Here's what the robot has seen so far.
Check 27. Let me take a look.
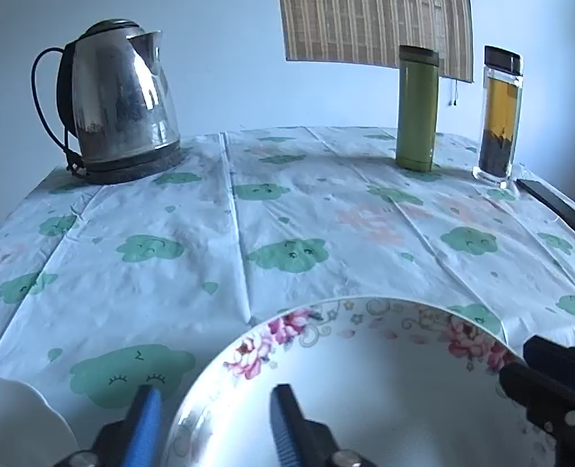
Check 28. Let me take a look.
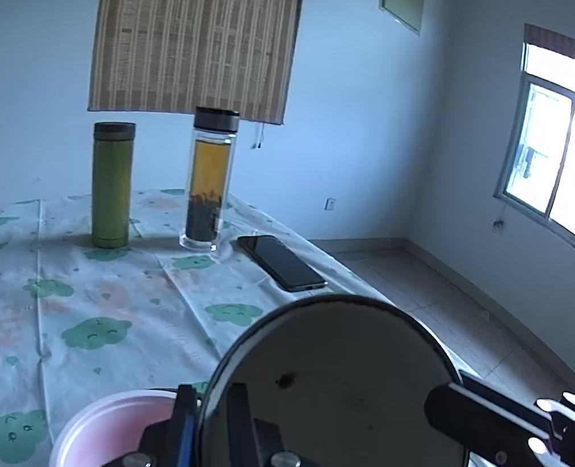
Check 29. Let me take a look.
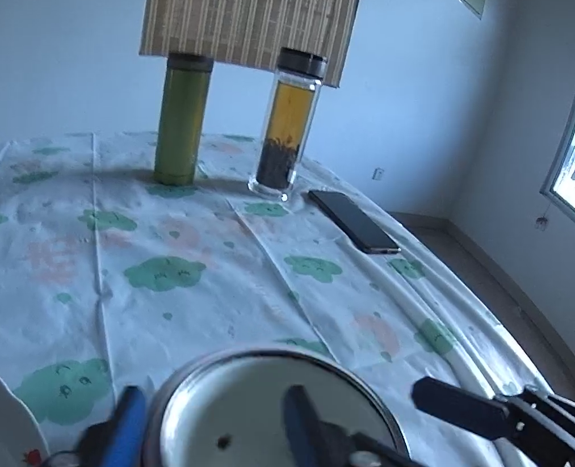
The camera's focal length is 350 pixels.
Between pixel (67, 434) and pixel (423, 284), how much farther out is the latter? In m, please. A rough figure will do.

0.29 m

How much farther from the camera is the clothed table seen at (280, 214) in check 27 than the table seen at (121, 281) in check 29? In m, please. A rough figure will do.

0.08 m

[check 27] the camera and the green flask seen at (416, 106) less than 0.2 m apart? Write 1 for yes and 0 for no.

0

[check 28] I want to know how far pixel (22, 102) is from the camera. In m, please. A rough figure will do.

1.22 m

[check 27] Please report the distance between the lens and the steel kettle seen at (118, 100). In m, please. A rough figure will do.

0.42 m

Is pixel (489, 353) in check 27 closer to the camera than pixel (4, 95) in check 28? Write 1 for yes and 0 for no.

1

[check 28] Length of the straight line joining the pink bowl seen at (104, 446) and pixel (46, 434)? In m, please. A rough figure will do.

0.08 m

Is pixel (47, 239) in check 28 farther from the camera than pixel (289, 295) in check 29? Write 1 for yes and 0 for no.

1

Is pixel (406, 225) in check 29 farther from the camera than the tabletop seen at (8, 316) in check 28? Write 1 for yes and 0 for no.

1

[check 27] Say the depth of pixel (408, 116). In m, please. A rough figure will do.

0.47 m

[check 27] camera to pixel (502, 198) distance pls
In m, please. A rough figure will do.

0.44 m

